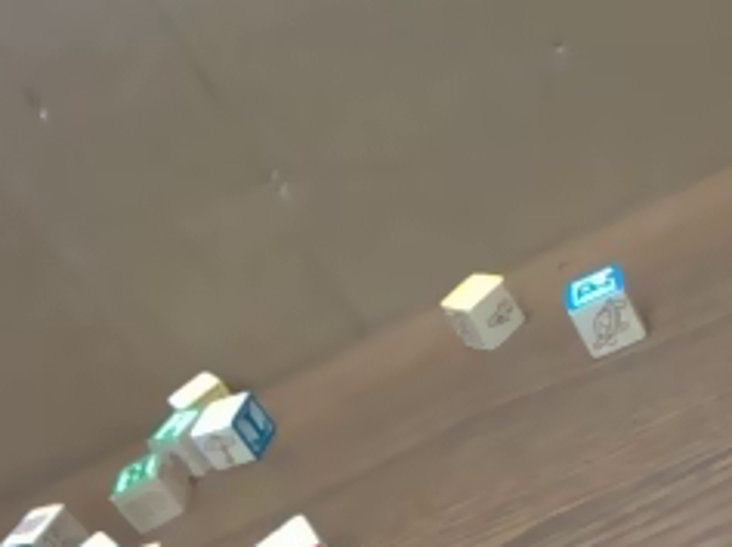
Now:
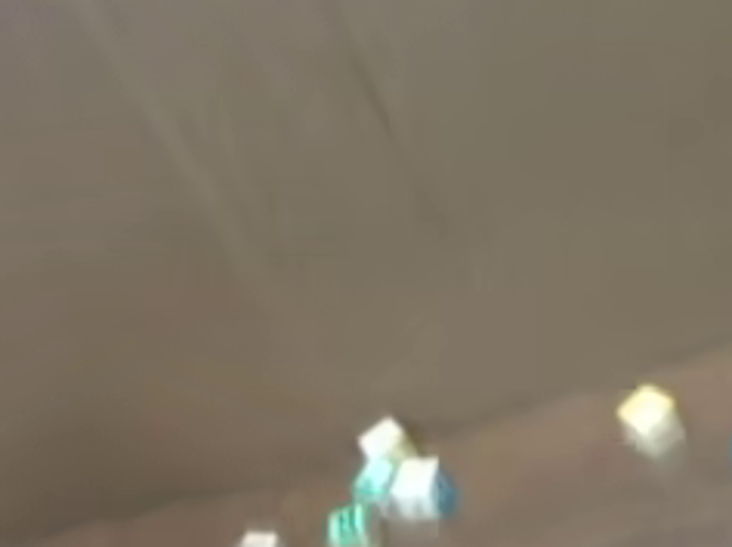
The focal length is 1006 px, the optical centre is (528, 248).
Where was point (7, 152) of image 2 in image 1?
out of view
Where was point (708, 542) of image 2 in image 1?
[538, 406]
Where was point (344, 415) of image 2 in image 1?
[159, 376]
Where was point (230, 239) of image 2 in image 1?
out of view
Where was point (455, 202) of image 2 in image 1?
[238, 86]
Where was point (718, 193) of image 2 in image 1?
[528, 41]
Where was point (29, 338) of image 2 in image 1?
out of view
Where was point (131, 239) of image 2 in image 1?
out of view
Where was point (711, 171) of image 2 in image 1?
[516, 15]
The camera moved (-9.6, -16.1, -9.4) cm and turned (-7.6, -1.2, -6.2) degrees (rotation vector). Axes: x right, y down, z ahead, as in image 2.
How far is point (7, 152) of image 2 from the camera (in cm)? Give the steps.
Same point in image 1: out of view, so can't triangulate
Depth by eye ≈ 67.1 cm
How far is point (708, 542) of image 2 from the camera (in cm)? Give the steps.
Same point in image 1: (538, 406)
Lens distortion: small
Corrected for the turn = (538, 406) rotated by (7.6, 1.2, 6.2) degrees = (549, 273)
Shift in y = 273 - 542 = -269 px
Pixels from centre = 273 - 248 = 25 px
Depth = (focal length · move down - pixels from centre · move ahead) / shift = (1006 · (-16.1) - 25 · (-9.4)) / (-269) = (-16196.6 - (-235)) / (-269) = -15961.6 / (-269) = 59.3 cm
